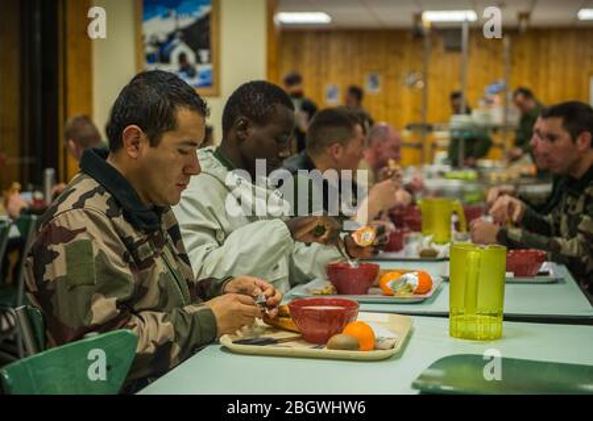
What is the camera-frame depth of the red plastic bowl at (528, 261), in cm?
228.5
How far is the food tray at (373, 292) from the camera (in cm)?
197.4
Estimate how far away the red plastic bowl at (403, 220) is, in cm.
359.6
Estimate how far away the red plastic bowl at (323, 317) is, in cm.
151.9
